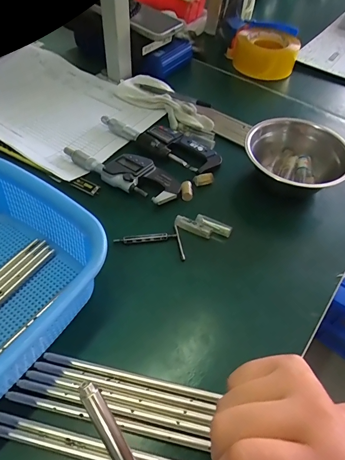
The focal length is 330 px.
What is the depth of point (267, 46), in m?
0.591
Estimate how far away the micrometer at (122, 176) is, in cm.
42.4
